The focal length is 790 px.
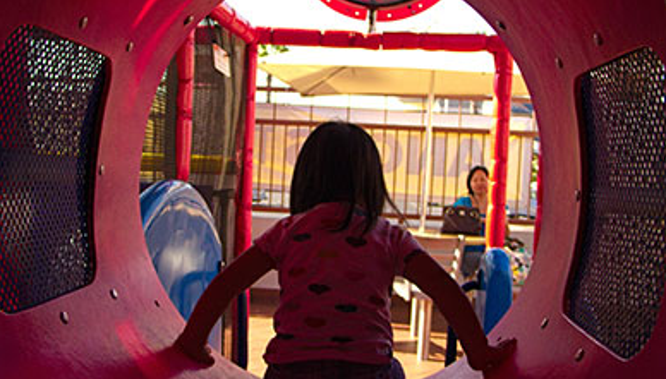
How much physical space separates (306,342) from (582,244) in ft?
1.99

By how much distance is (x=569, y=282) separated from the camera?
1640 millimetres

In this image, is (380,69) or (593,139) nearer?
(593,139)

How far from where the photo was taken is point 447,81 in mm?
6227

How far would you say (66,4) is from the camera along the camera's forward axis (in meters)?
1.25

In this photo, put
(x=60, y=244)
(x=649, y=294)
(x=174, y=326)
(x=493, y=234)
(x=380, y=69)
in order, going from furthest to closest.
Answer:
(x=380, y=69), (x=493, y=234), (x=174, y=326), (x=60, y=244), (x=649, y=294)

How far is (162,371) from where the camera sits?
65.1 inches

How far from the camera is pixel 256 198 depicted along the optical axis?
879cm

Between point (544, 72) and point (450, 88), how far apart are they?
15.4 feet

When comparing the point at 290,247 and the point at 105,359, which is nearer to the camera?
the point at 105,359

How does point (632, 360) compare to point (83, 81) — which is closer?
point (632, 360)

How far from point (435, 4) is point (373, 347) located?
338 cm

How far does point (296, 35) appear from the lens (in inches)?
179

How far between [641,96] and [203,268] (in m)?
1.85

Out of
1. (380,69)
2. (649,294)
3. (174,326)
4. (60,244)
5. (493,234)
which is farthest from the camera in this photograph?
(380,69)

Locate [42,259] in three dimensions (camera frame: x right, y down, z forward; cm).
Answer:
(-53, 13, 141)

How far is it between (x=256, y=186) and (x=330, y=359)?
7230 millimetres

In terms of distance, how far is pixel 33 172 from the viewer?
1.37m

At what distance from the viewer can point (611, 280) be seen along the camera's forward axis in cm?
144

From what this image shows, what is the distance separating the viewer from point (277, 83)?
9648mm

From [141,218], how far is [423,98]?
25.8ft

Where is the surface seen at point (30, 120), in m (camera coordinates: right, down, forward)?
(-0.52, -0.12, 1.32)

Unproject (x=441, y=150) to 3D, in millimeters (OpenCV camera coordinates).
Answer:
(1222, -443, 9021)
